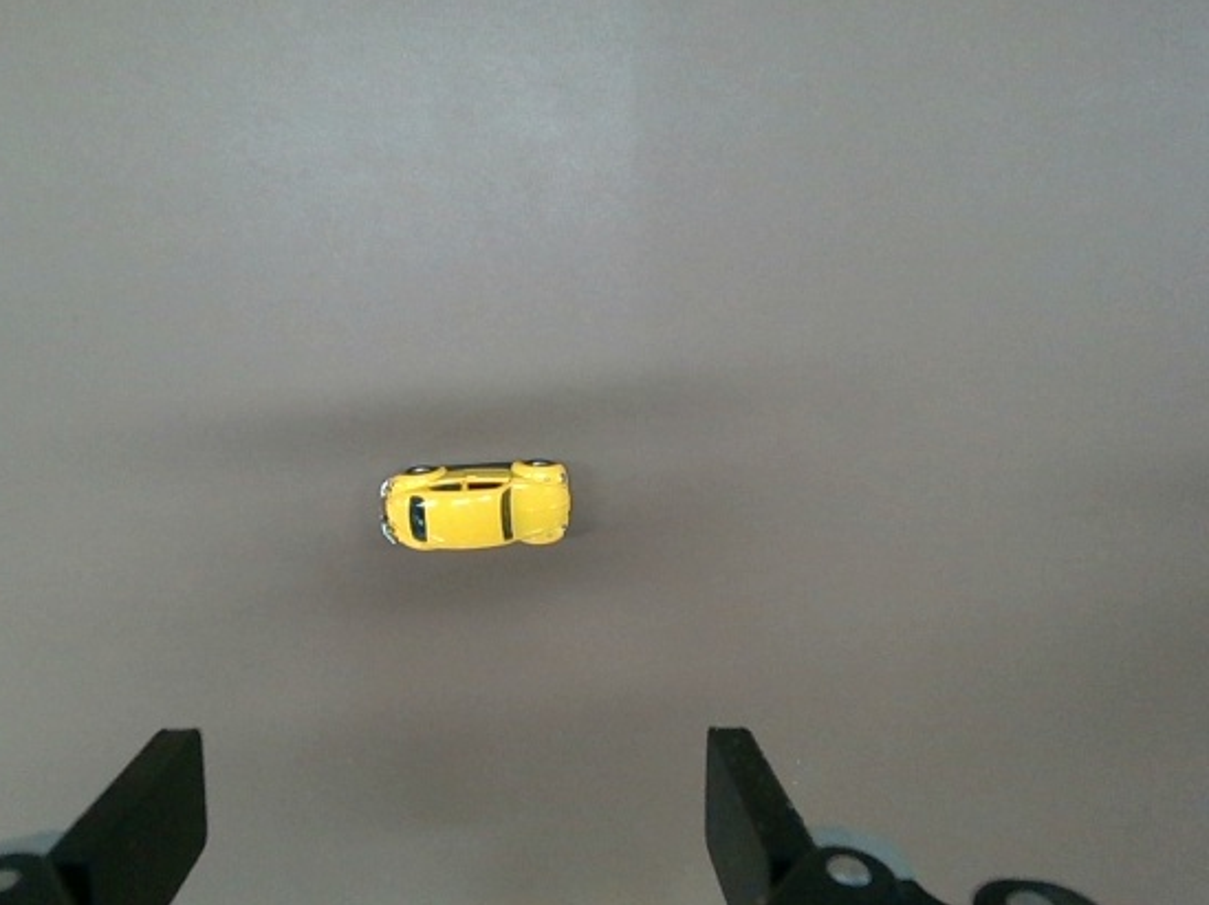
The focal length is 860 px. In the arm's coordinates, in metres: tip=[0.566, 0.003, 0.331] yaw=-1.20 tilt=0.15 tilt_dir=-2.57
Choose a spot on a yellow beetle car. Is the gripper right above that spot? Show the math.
Yellow beetle car: pixel (496, 503)
Where the gripper would land: (475, 395)
Offset right in the picture ≈ 0.010 m
Offset up in the picture ≈ -0.053 m
Picture right, in the arm's axes = (cos(yaw), sin(yaw)) = (cos(-1.20), sin(-1.20)) = (0.362, -0.932)
Picture up, in the arm's axes = (-sin(yaw), cos(yaw)) = (0.932, 0.362)
Move = offset right * picture right + offset up * picture up = 0.010 * (0.362, -0.932) + (-0.053) * (0.932, 0.362) = (-0.046, -0.029) m
Target = tip + move = (0.566, 0.003) + (-0.046, -0.029) = (0.520, -0.026) m
Length of the move = sqrt((-0.046)^2 + (-0.029)^2) = 0.054 m
Lined up (within 0.02 m)? 0.054 >= 0.02, so no
